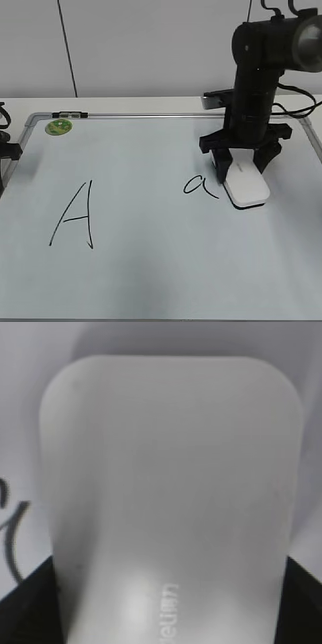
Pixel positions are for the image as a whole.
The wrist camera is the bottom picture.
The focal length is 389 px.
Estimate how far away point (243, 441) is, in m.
0.10
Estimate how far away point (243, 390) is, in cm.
9.5
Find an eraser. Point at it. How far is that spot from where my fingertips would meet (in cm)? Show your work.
Where the fingertips would meet: at (167, 580), depth: about 12.1 cm
Eraser: at (169, 505), depth: about 10.1 cm
Forward = object depth - fingertip depth = 10.1 - 12.1 = -2.0 cm
Right of the fingertips: about 0.1 cm
Down from the fingertips: about -2.4 cm
Total distance = sqrt(forward^2 + right^2 + down^2) = sqrt((-2.0)^2 + 0.1^2 + (-2.4)^2) = 3.1 cm
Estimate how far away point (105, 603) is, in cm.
10.9
